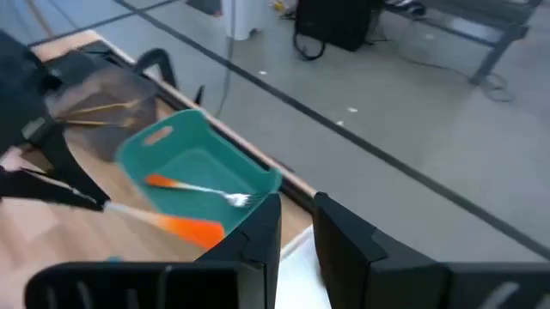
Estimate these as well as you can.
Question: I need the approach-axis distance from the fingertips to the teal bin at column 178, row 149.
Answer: 33.6 cm

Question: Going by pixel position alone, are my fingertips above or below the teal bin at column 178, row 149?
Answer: below

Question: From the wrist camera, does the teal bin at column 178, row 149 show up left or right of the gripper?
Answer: left

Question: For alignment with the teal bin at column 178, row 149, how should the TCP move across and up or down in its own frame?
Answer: 16.6 cm to the left, then 9.6 cm down

